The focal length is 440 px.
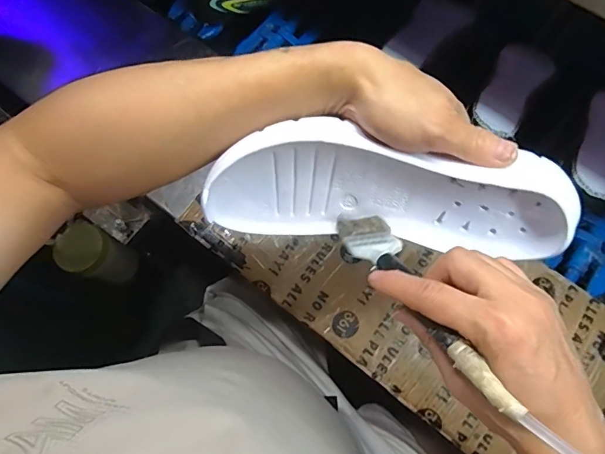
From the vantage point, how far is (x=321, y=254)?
58.2cm

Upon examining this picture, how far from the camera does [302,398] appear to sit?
1.595 feet

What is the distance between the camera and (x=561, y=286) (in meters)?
0.563

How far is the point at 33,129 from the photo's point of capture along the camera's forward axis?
0.299m

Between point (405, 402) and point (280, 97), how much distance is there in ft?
1.323

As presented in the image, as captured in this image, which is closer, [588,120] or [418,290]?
[418,290]

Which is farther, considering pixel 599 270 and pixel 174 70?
pixel 599 270

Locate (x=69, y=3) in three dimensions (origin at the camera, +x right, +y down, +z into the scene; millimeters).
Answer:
(-382, -366, 720)

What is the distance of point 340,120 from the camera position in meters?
0.316

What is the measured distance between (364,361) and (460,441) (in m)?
0.143

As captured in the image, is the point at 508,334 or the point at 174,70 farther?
the point at 174,70

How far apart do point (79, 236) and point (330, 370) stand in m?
0.444

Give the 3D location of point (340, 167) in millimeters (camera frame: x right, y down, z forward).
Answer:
(29, -46, 338)

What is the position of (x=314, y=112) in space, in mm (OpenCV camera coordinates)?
(8, -83, 317)

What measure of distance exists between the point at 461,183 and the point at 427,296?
0.101 metres

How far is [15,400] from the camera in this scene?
0.222m

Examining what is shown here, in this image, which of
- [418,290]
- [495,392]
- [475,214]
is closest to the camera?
[495,392]

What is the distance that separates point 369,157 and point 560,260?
1.418 feet

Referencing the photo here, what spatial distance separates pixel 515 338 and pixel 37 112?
336mm

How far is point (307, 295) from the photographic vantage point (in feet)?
1.863

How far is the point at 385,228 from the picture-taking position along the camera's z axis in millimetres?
344

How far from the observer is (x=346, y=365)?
73.2 centimetres

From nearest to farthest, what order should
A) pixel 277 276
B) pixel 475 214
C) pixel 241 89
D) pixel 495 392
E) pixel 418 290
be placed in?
pixel 495 392, pixel 418 290, pixel 241 89, pixel 475 214, pixel 277 276
